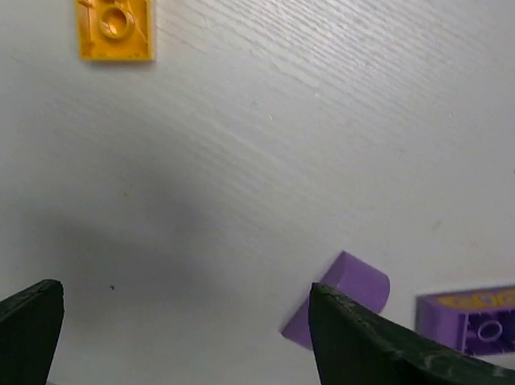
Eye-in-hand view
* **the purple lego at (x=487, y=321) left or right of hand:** right
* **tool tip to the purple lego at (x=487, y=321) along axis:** 0.041 m
